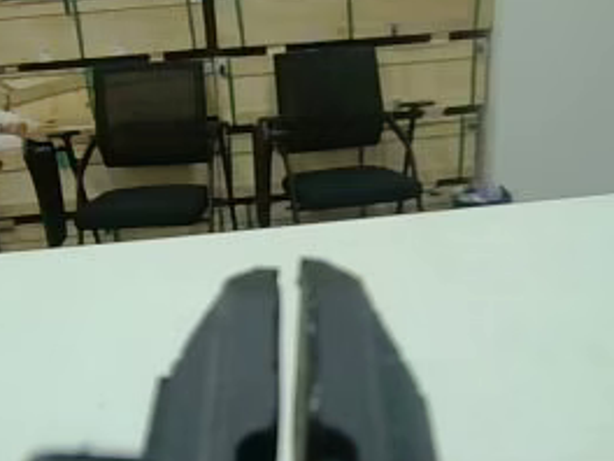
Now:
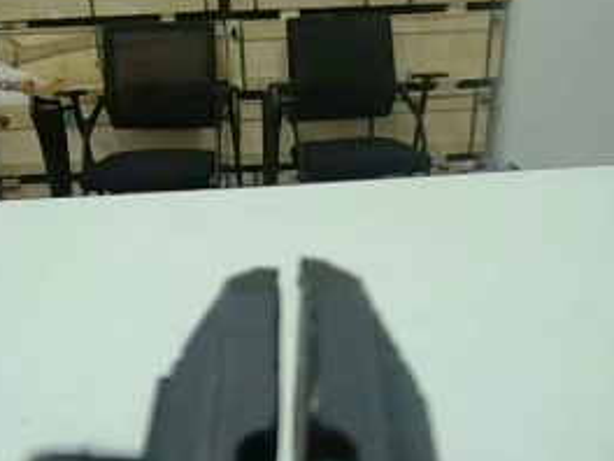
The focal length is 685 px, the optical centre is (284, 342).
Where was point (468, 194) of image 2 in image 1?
[461, 226]
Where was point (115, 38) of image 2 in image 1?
[105, 79]
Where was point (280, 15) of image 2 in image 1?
[267, 51]
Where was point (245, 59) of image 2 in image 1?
[234, 95]
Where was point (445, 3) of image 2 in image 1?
[428, 34]
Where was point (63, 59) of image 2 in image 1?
[54, 101]
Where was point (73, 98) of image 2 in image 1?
[65, 139]
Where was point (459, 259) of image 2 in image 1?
[461, 298]
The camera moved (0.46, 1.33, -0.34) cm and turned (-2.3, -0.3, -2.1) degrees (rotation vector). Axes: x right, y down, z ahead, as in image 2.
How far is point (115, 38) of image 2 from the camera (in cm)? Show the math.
Match in image 1: (105, 79)
Lens distortion: small
With the camera's turn undone = (105, 79) rotated by (2.3, 0.3, 2.1) degrees = (116, 41)
Shift in y = 41 - 38 = 3 px, too small to triangulate
Depth: about 247.6 cm
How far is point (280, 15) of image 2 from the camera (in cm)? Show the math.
Match in image 1: (267, 51)
Lens distortion: small
With the camera's turn undone = (267, 51) rotated by (2.3, 0.3, 2.1) degrees = (282, 18)
Shift in y = 18 - 15 = 3 px, too small to triangulate
Depth: about 272.7 cm
